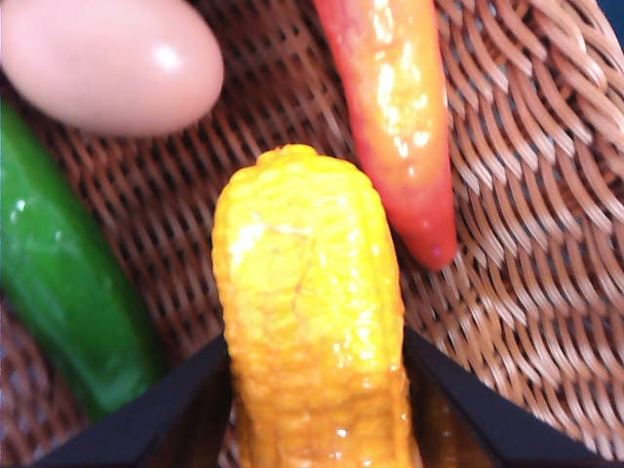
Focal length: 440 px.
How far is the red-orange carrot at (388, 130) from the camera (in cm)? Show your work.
True size ≈ 2.7 cm
Opposite edges: (355, 140), (448, 114)
Size in the image = √((448 − 355)² + (140 − 114)²) = 97 px
Distance from the camera = focal length × true size ÷ size in the image = 440 × 2.7 ÷ 97 = 12.2 cm
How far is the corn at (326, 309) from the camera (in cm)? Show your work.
True size ≈ 3.9 cm
Opposite edges: (224, 324), (402, 299)
Size in the image = √((402 − 224)² + (324 − 299)²) = 180 px
Distance from the camera = focal length × true size ÷ size in the image = 440 × 3.9 ÷ 180 = 9.5 cm
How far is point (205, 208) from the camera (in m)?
0.147
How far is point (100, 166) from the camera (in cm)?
14.6
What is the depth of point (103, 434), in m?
0.074
